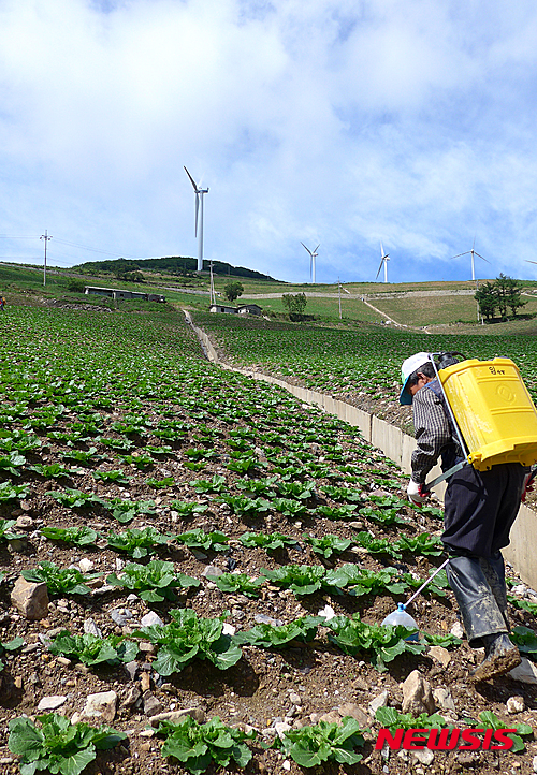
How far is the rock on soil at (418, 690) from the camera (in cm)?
389.1
